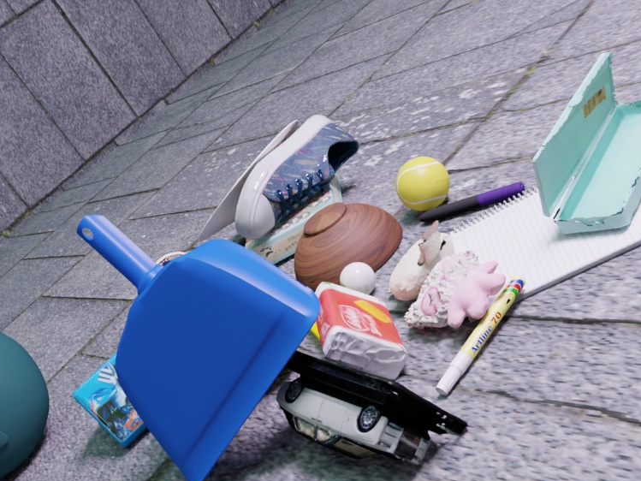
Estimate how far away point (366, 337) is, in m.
0.738
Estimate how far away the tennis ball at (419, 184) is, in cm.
95.1
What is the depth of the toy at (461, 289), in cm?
72.8
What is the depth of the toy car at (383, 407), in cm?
66.6
